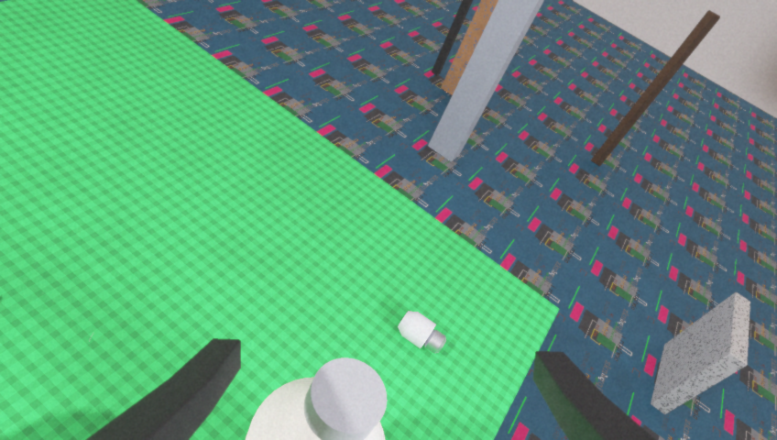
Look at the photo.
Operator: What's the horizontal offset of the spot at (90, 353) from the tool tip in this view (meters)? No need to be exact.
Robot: It comes to 0.20 m to the left.
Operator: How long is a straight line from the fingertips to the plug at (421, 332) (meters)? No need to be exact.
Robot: About 0.25 m straight-line.
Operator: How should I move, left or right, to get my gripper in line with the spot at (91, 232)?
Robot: Going by the photo, left.
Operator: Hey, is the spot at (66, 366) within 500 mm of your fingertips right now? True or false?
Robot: true
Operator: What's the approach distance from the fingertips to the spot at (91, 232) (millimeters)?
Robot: Around 236 mm forward.
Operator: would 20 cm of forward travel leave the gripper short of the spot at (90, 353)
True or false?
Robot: false
